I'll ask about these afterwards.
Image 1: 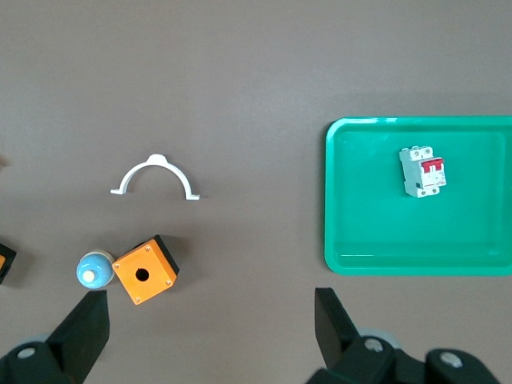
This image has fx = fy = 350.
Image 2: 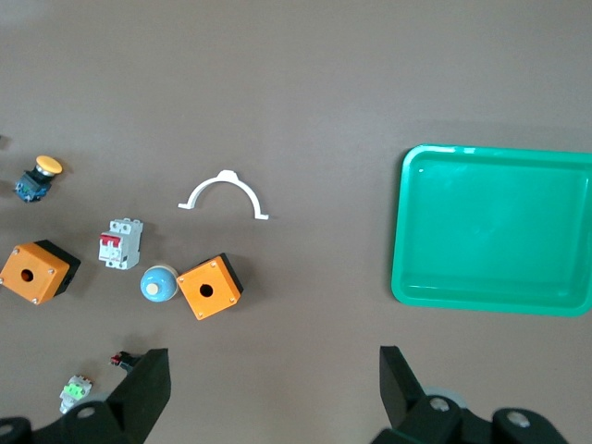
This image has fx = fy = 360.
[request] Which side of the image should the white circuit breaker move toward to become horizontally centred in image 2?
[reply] right
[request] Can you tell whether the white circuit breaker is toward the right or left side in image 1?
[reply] right
